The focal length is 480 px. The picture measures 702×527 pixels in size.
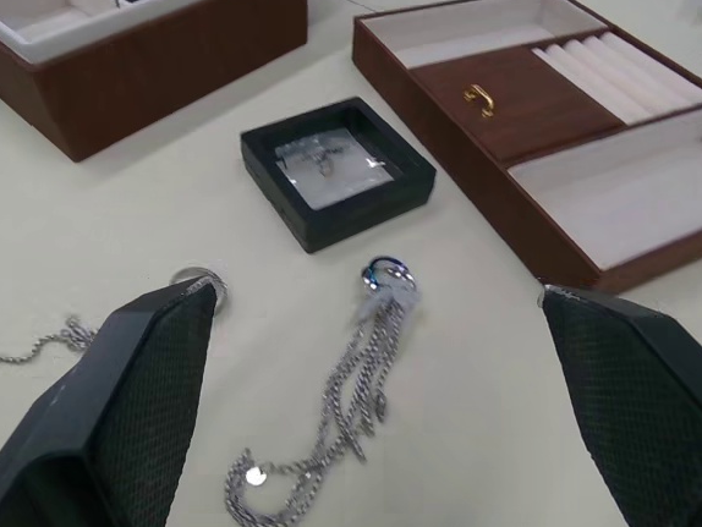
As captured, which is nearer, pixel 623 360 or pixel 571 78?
pixel 623 360

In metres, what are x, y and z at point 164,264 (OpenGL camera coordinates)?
(-0.079, -0.001, -0.199)

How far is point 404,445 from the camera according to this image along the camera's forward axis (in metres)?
0.157

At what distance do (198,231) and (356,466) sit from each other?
0.396 ft

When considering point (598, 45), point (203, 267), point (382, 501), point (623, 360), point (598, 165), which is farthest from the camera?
point (598, 45)

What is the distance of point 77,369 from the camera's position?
0.064m

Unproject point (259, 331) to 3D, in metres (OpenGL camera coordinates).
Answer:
(-0.035, -0.026, -0.181)

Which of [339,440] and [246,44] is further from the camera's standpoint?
[246,44]

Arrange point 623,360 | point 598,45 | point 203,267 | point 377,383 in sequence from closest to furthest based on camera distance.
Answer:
1. point 623,360
2. point 377,383
3. point 203,267
4. point 598,45

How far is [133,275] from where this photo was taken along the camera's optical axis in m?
0.194

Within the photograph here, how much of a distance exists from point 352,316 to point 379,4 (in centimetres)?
27.4

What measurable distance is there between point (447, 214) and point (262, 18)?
162mm

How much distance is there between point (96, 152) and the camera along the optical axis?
23.8 cm

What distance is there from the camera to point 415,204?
8.79 inches

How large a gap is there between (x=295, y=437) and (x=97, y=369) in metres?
0.104

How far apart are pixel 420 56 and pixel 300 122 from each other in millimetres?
109

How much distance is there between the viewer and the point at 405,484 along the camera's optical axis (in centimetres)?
15.0

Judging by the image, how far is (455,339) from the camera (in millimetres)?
182

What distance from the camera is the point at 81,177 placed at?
228 millimetres

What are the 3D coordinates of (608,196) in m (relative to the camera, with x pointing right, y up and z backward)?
(0.128, 0.033, -0.236)

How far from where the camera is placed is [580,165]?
0.231 metres

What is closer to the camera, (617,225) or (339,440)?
(339,440)

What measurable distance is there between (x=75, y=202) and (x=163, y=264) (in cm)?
6.0
